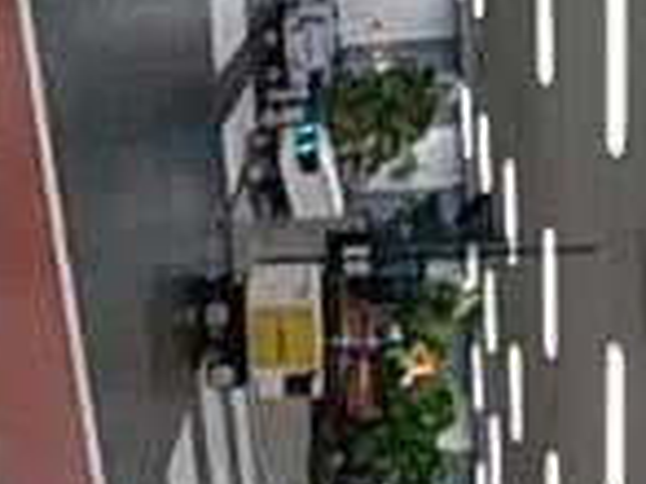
> Camera distance of the point at (318, 314)?
Depth: 5.46 meters.
> Camera distance of the point at (156, 345)?
Depth: 4.66 meters.
> Camera distance of the point at (6, 125)?
Depth: 2.91 meters.
> Camera distance of the point at (551, 24)?
Depth: 8.37 meters.
> Camera distance of the point at (112, 239)?
Depth: 4.03 meters.
> Camera distance of the point at (301, 116)?
Depth: 9.19 meters.
